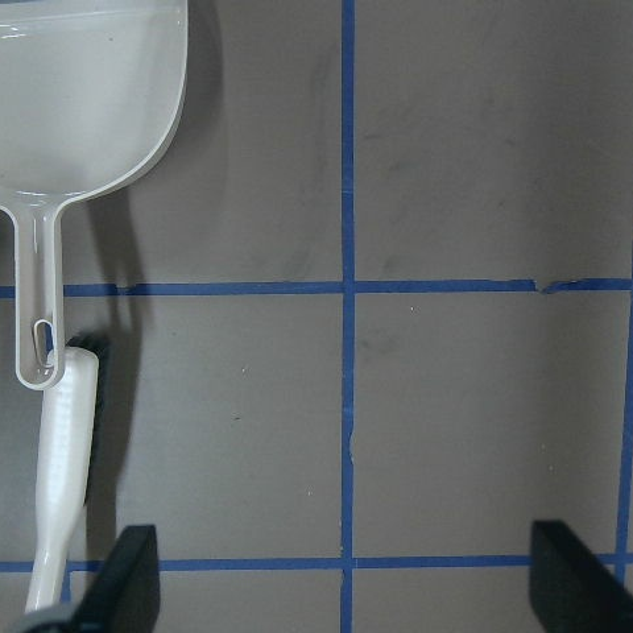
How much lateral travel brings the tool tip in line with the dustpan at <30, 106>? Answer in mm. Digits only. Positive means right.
-223
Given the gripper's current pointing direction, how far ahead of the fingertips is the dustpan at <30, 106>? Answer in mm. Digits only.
337
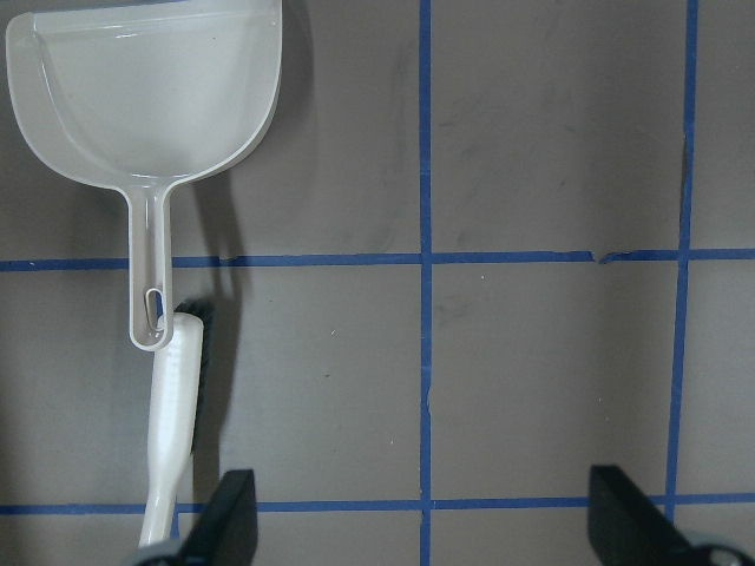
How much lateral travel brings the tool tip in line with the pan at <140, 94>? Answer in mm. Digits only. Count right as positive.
-225
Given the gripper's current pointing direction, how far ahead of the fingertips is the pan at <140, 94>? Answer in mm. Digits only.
338
